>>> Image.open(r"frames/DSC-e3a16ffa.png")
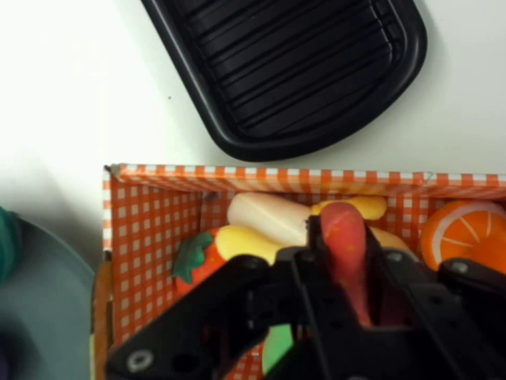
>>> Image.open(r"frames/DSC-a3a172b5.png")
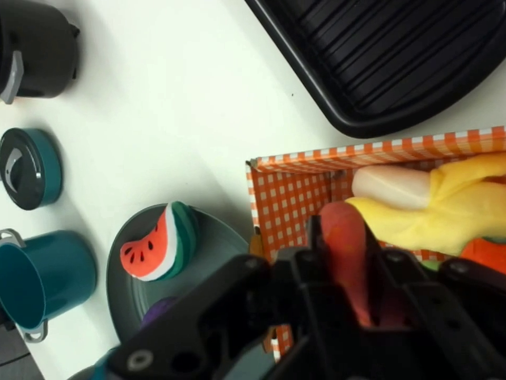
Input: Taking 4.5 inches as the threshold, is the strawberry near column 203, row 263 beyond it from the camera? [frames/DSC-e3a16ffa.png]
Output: Yes
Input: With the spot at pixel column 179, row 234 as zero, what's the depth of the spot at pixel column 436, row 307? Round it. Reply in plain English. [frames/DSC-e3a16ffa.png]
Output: My estimate is -7 inches.
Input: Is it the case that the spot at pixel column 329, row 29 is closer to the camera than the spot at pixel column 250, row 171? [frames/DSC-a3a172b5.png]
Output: No
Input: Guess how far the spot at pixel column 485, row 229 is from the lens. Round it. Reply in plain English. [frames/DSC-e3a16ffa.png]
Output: Roughly 9 inches.
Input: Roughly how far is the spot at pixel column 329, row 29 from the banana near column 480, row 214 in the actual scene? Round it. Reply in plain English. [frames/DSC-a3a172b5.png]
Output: approx 7 inches
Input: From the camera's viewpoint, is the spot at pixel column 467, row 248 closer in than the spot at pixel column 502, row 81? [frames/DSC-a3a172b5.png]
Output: Yes
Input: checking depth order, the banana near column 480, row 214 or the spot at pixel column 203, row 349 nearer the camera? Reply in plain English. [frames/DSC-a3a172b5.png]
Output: The spot at pixel column 203, row 349 is closer.
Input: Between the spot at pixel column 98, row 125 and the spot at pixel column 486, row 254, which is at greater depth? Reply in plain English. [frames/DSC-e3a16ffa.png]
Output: The farther one is the spot at pixel column 98, row 125.
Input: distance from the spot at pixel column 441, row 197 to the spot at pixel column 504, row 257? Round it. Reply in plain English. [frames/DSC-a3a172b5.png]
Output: Around 2 inches.
